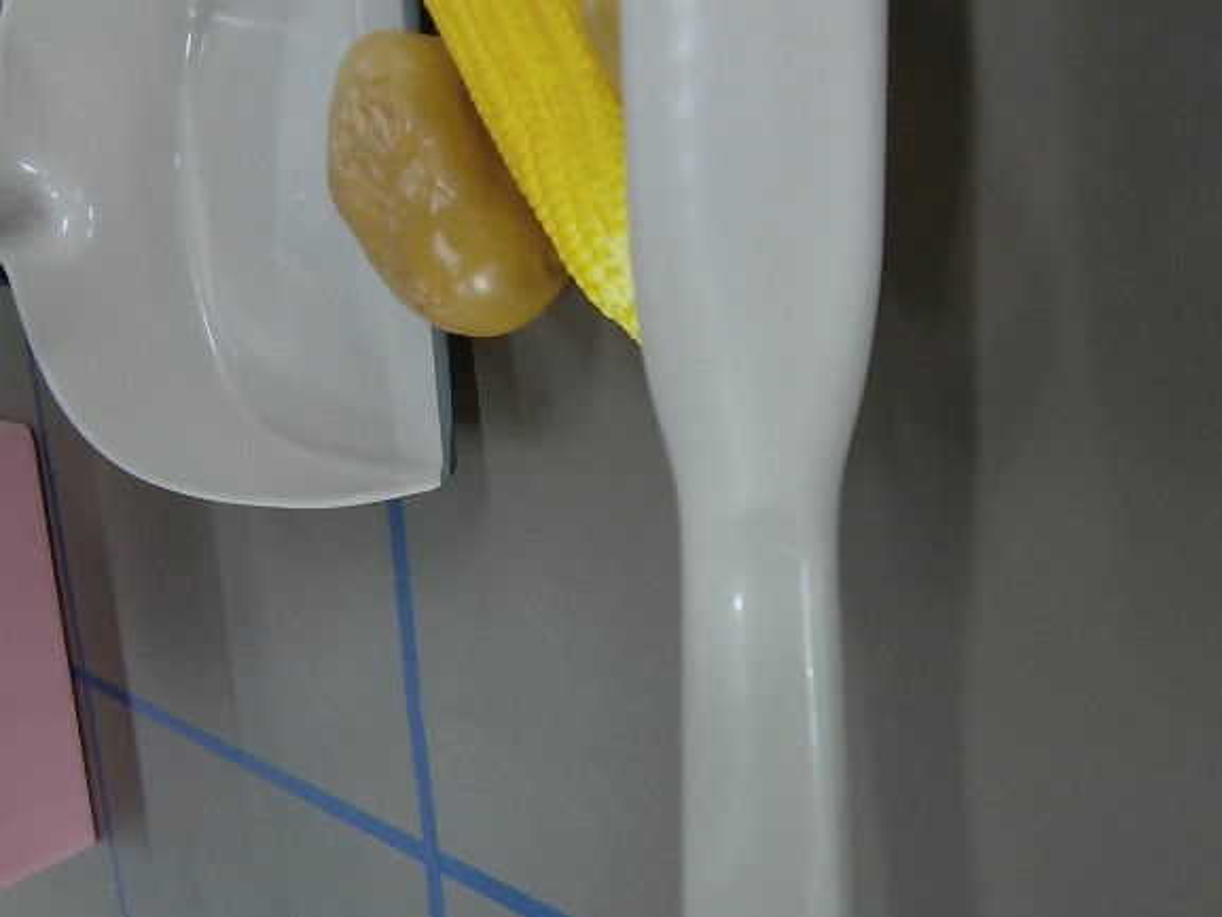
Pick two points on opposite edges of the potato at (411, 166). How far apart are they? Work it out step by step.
Actual size: about 8.4 cm
Endpoints: (349, 51), (501, 333)
Apparent size = sqrt((501 - 349)^2 + (333 - 51)^2) = 320 px
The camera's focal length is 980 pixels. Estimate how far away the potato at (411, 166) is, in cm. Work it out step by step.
Depth = focal length * actual size / apparent size = 980 * 8.4 / 320 = 25.7 cm
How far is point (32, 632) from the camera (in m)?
0.649
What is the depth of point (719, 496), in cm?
14.2
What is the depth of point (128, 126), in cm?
40.1
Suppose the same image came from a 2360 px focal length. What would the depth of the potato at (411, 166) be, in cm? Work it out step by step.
Depth = focal length * actual size / apparent size = 2360 * 8.4 / 320 = 62.0 cm
